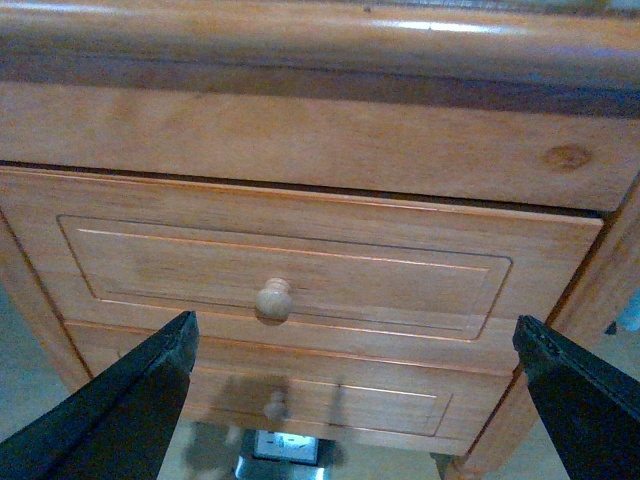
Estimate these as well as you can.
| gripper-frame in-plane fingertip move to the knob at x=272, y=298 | 1.6 inches left; 3.9 inches down |
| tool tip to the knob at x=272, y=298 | 7.0 inches |
